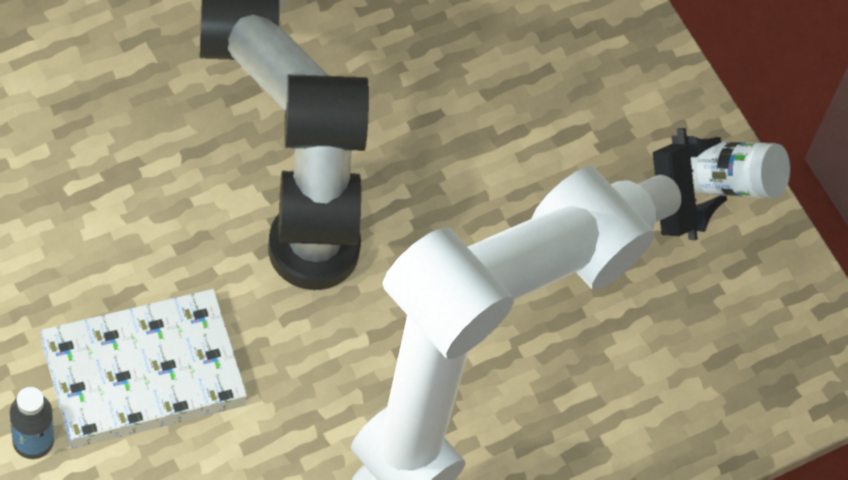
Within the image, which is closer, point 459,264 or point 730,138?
point 459,264

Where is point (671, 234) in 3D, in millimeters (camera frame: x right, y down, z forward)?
(278, -6, 2995)

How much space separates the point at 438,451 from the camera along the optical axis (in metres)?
3.018

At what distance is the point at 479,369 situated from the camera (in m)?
3.331

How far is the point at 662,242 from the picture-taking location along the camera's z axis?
3440 millimetres

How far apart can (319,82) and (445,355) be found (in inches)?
23.69

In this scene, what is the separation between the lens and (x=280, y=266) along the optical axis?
333.6 centimetres

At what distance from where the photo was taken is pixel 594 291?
133.77 inches

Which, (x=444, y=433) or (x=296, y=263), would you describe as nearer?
(x=444, y=433)

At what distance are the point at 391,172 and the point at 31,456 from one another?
60.2 cm

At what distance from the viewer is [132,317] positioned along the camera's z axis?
10.767ft

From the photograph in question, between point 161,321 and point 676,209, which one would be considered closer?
point 676,209

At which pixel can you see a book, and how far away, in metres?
(143, 368), 3.252 metres

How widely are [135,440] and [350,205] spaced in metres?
0.387

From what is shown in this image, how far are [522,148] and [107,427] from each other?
2.207 feet

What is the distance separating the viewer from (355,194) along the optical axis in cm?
324.7

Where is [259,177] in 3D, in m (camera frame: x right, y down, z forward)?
(-0.211, -0.080, 3.424)

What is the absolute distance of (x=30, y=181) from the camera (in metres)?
3.388
